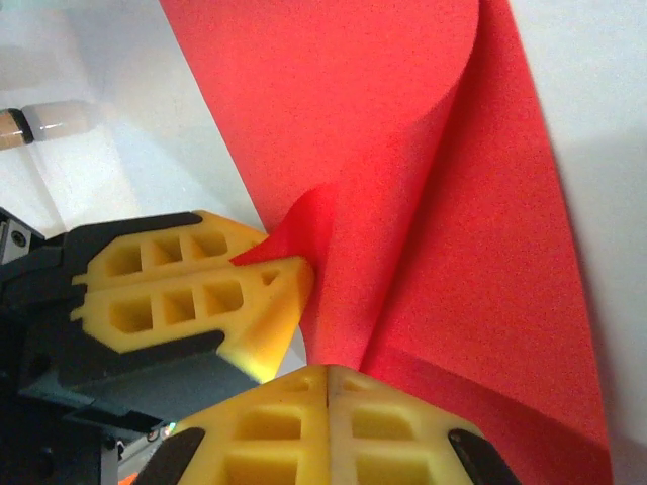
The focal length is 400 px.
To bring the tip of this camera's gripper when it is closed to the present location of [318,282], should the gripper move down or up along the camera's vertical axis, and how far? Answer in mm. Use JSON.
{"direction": "up", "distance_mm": 21}

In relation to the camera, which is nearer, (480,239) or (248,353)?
(480,239)

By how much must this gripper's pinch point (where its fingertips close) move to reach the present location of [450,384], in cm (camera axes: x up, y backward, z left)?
(-0.3, -0.8, -3.2)

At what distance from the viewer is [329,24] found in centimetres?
8.8

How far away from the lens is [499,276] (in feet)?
0.264

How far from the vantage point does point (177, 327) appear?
101mm

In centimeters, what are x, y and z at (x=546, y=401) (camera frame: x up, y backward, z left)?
(-3.4, -8.4, -4.8)

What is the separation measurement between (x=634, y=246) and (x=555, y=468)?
0.058 m

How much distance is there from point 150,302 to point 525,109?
0.098 meters

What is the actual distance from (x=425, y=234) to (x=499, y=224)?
0.017 m

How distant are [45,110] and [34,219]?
0.324 metres

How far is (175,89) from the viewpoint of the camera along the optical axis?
0.509 ft

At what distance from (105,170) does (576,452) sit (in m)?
0.308

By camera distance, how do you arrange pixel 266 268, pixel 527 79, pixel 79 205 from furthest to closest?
pixel 79 205
pixel 266 268
pixel 527 79

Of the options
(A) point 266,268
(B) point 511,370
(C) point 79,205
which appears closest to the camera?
(B) point 511,370

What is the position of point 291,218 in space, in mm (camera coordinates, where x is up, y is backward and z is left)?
(7, -114, 9)

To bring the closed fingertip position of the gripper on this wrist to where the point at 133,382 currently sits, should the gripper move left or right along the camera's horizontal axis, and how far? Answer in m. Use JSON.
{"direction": "left", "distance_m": 0.047}

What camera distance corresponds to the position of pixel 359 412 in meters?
0.071

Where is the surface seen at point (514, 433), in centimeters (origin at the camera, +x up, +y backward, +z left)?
(-4.6, -9.4, -4.6)

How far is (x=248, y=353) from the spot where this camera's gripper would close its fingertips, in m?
0.024

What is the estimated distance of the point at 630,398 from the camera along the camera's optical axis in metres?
0.071

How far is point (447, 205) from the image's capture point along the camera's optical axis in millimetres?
82

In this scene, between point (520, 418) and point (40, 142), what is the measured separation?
55.1 cm

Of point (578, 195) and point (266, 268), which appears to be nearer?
point (578, 195)

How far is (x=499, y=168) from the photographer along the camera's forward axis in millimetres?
72

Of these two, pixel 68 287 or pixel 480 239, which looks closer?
pixel 480 239

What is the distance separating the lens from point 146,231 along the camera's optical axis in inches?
4.81
